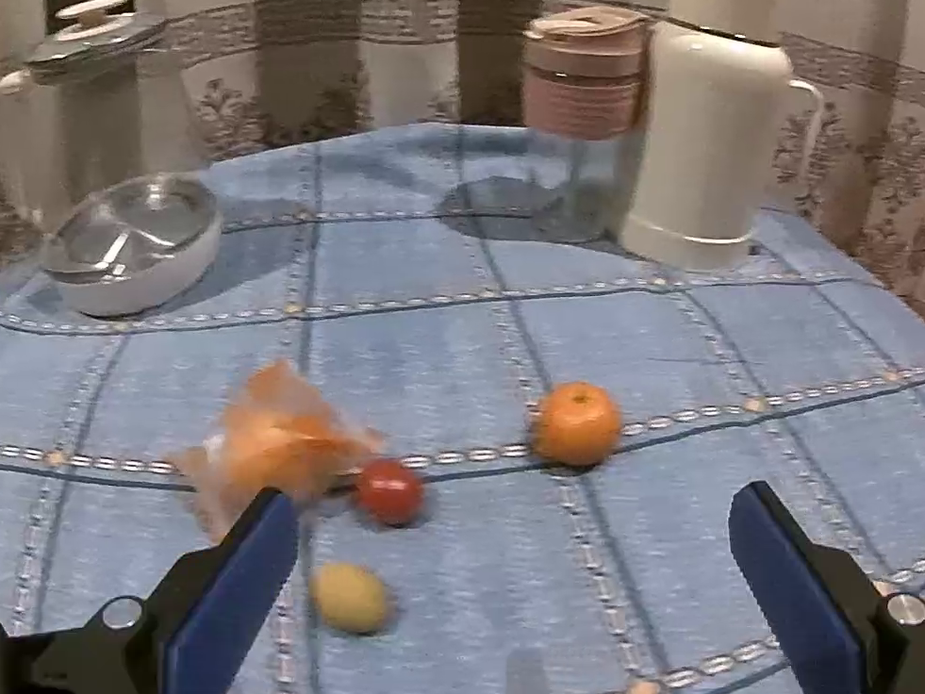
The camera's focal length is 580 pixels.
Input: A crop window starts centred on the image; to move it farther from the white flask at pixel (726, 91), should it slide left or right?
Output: left
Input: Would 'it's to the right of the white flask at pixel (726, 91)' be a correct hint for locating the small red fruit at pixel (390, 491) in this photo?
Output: no
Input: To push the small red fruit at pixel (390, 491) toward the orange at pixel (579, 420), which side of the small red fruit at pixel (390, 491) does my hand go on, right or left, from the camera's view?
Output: left
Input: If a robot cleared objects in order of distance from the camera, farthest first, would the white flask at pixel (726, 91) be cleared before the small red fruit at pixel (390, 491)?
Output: yes
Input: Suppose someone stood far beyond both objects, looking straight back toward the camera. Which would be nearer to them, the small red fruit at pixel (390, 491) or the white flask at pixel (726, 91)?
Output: the white flask
